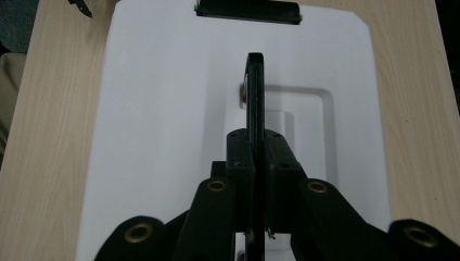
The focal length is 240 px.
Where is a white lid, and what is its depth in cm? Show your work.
Position in the image: (163, 109)
Endpoints: (93, 131), (378, 101)
Apparent size = √((378 - 93)² + (131 - 101)²) = 287 px
Physical size ≈ 17.0 cm
Distance = focal length · physical size / apparent size = 240 · 17.0 / 287 = 14.2 cm
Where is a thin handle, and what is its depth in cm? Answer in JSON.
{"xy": [255, 86], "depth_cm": 9.7}
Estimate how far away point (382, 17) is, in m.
0.375
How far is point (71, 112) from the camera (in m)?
0.287
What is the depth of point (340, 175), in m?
0.137
